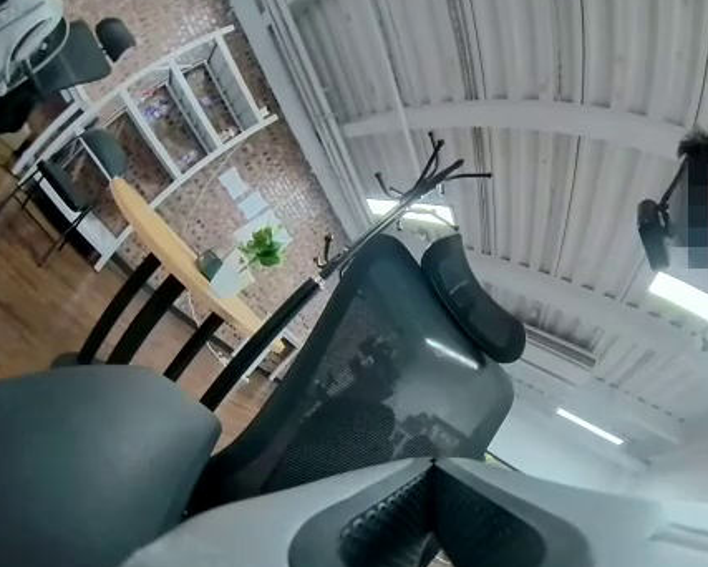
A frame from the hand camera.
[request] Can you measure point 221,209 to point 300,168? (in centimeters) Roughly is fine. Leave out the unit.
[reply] 101
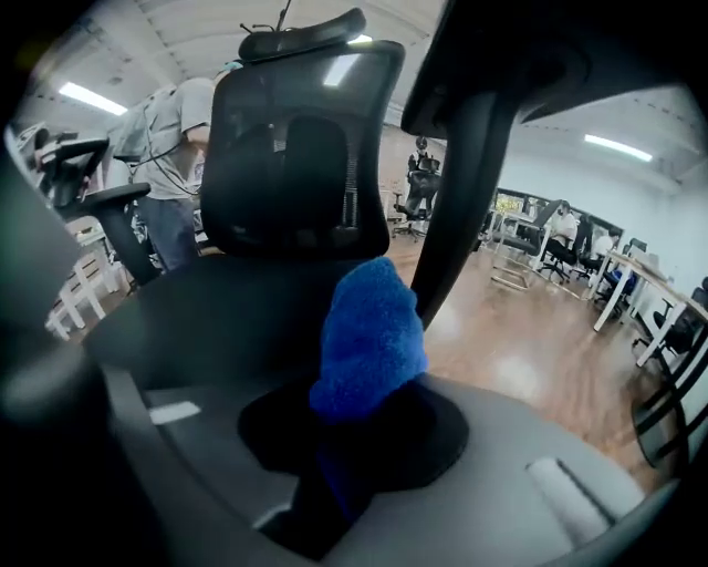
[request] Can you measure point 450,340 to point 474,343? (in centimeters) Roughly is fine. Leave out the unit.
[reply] 15
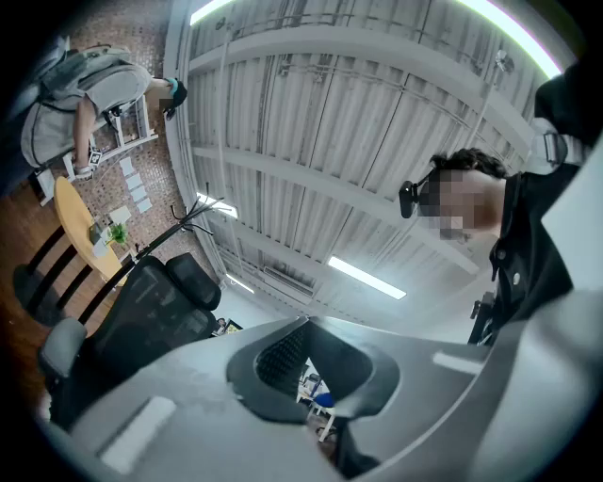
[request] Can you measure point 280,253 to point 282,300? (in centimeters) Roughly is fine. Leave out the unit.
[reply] 217
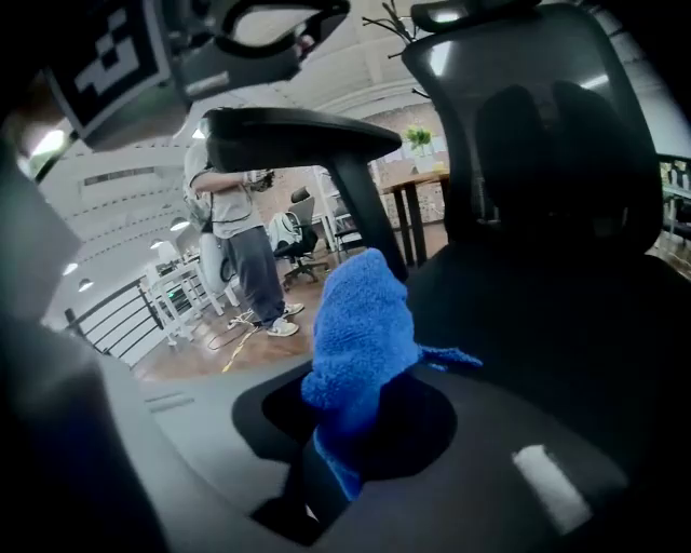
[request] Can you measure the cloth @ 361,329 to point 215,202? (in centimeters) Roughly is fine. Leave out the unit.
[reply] 106
